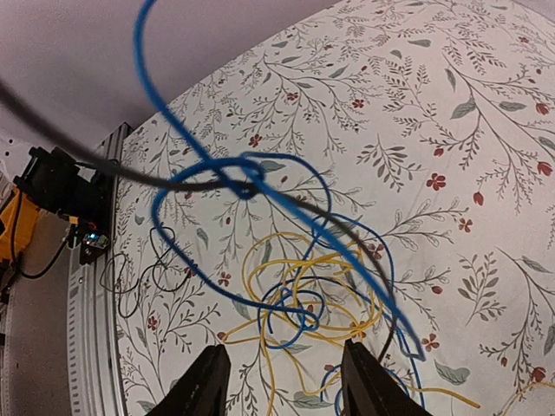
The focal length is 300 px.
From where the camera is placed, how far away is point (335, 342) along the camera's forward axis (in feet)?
0.66

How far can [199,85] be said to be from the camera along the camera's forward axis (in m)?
0.48

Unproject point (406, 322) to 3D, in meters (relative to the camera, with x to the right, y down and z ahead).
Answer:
(0.091, 0.083, 0.187)

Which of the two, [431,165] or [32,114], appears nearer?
[431,165]

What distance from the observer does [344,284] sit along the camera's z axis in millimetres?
221

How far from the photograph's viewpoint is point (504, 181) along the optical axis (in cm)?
19.5

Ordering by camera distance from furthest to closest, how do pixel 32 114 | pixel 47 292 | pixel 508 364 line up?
pixel 32 114 → pixel 47 292 → pixel 508 364

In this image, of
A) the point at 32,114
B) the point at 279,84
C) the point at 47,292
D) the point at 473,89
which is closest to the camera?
the point at 473,89

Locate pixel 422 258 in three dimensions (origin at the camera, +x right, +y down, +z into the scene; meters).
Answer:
(0.108, 0.039, 0.203)

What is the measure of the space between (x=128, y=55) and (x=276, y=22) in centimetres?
29.1

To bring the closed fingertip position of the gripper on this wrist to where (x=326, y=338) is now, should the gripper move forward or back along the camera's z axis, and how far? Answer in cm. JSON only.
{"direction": "forward", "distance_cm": 11.3}

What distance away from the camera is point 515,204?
0.18 m

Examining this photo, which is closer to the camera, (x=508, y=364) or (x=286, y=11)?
(x=508, y=364)

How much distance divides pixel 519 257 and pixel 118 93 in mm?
672

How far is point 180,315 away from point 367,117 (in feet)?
0.91

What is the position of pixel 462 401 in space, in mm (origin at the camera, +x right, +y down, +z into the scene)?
(123, 131, 142)

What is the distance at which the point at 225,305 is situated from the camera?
10.11 inches

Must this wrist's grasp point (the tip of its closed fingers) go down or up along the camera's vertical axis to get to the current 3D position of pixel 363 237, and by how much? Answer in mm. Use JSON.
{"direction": "up", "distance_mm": 27}

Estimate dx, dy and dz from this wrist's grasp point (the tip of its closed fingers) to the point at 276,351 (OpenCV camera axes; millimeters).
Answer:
(-3, 64, 124)

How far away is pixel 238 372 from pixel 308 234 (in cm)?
13.4

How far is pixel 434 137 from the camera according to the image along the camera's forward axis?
0.797 feet

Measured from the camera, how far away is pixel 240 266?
270 millimetres

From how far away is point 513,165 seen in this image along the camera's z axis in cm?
19.6

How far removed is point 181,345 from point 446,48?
443 mm

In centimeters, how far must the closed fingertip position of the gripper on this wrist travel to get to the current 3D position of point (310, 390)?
13.1

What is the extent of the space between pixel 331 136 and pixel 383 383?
0.857ft

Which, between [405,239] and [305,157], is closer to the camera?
[405,239]
